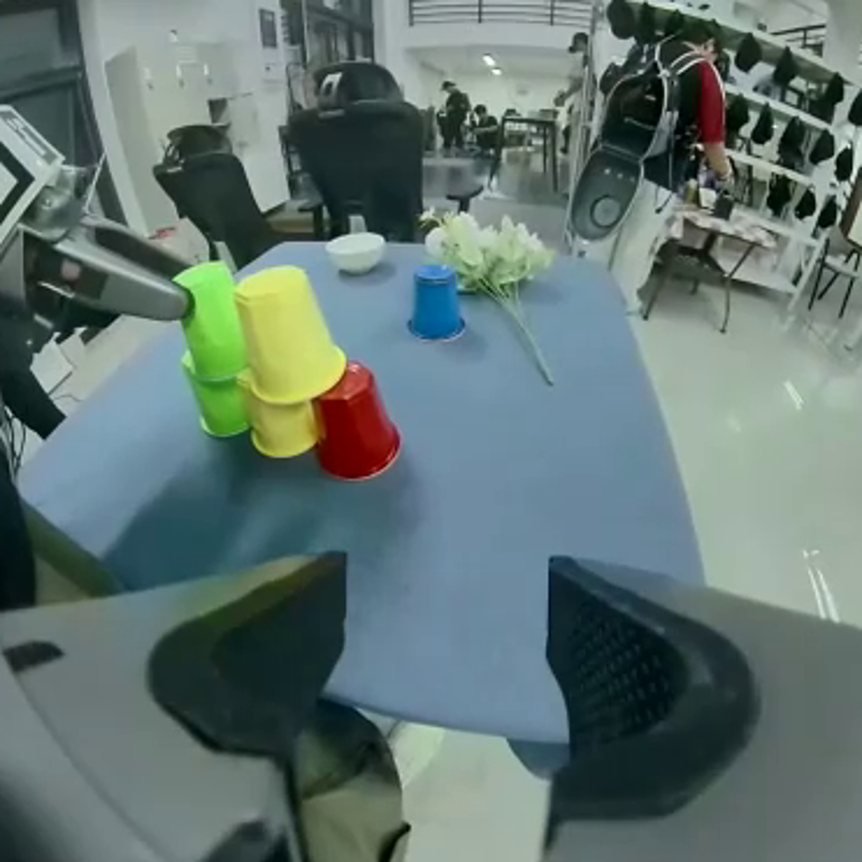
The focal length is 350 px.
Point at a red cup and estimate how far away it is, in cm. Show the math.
Position in the image: (361, 440)
Edges: (319, 438), (385, 409)
Size in the image = √((385 − 319)² + (438 − 409)²) = 72 px
Actual size ≈ 5.7 cm
Depth = focal length × actual size / size in the image = 350 × 5.7 / 72 = 27.7 cm
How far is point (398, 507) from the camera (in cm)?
26.4
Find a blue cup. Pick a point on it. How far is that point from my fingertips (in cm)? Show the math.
Where the fingertips would meet: at (428, 555), depth ≈ 10.7 cm
Blue cup: at (437, 307), depth ≈ 41.2 cm
Ahead = object depth − fingertip depth = 41.2 − 10.7 = 30.5 cm
Right of the fingertips ≈ -0.8 cm
Down from the fingertips ≈ -15.3 cm
Total distance = √(ahead² + right² + down²) = √(30.5² + (-0.8)² + (-15.3)²) = 34.1 cm
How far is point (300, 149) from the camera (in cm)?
102.1
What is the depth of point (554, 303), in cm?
50.4
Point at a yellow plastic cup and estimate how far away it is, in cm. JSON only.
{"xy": [298, 361], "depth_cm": 22.8}
